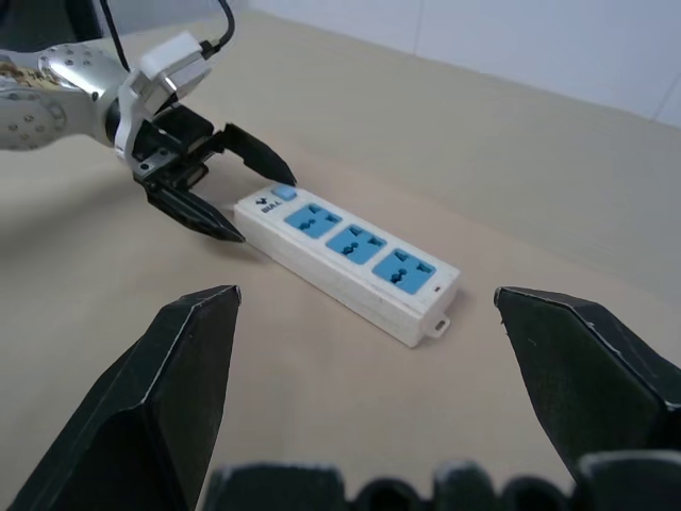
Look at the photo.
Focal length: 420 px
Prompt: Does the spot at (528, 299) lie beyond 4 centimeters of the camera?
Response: yes

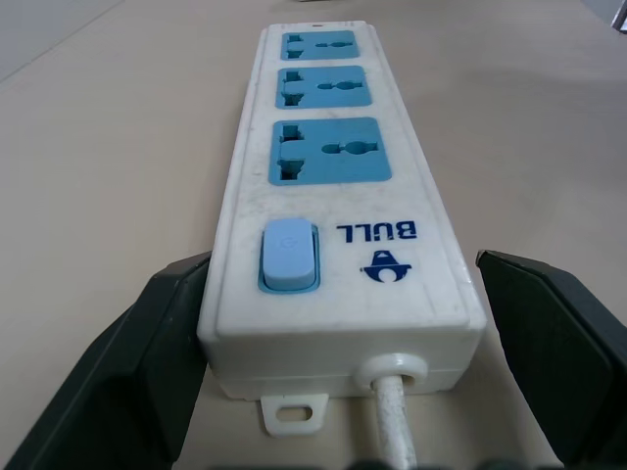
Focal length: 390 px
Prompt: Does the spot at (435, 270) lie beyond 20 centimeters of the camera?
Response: no

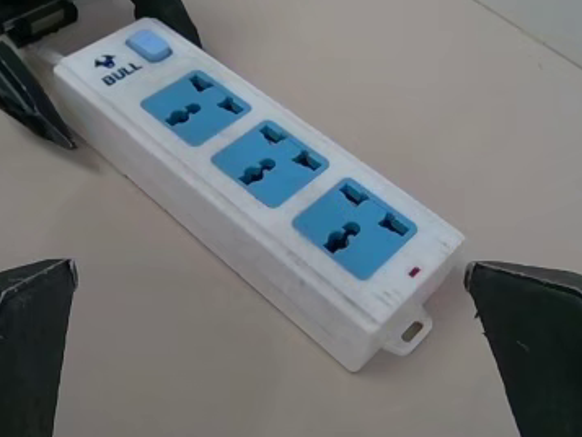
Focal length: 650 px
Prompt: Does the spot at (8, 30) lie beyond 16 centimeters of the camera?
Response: yes

